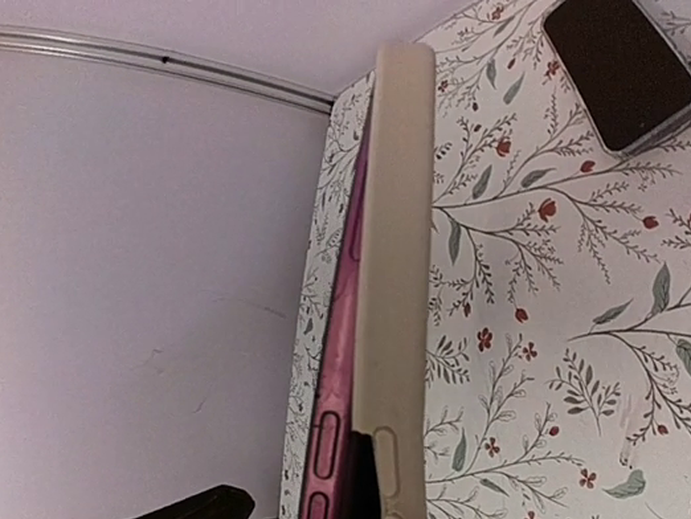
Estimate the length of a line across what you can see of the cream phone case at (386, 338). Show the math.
True size: about 1.1 cm
Edges: (356, 338), (425, 339)
Size in pixels = sqrt((425 - 356)^2 + (339 - 338)^2) = 69 px
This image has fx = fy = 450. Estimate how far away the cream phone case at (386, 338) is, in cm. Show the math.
Depth = focal length * true size / size in pixels = 450 * 1.1 / 69 = 7.2 cm
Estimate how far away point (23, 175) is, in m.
0.470
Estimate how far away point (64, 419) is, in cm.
53.3
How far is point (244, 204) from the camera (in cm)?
66.3
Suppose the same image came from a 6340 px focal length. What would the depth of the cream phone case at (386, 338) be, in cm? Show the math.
Depth = focal length * true size / size in pixels = 6340 * 1.1 / 69 = 101.1 cm
